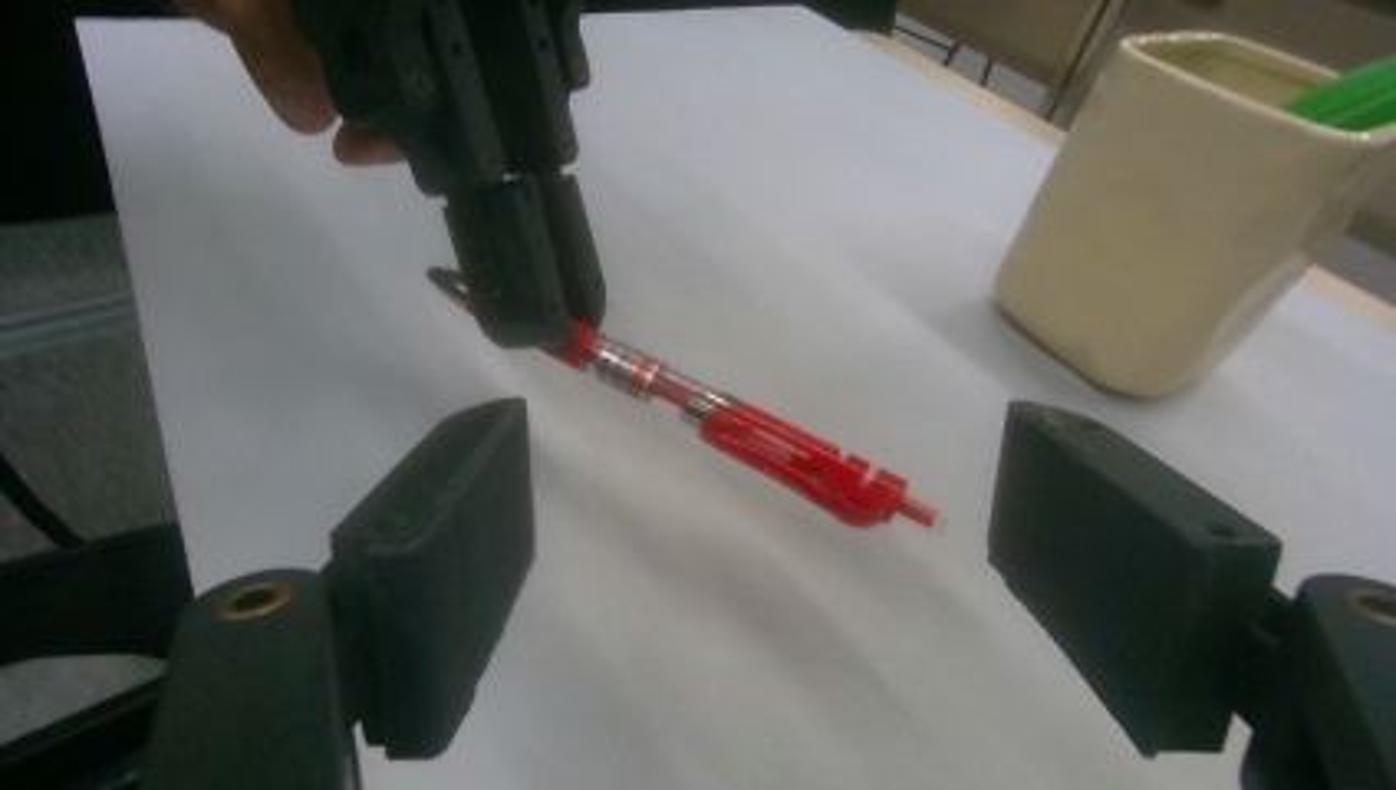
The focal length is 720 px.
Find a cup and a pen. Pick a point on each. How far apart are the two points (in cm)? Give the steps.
Cup: pixel (1203, 189), depth ≈ 22.7 cm
Pen: pixel (860, 492), depth ≈ 16.3 cm
Gap across the image ≈ 15.3 cm
Depth gap = 22.7 − 16.3 = 6.4 cm
Distance = √(gap across the image² + depth gap²) = √(15.3² + 6.4²) = 16.6 cm
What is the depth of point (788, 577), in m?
0.20
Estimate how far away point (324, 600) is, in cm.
6.3
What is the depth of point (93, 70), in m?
0.34
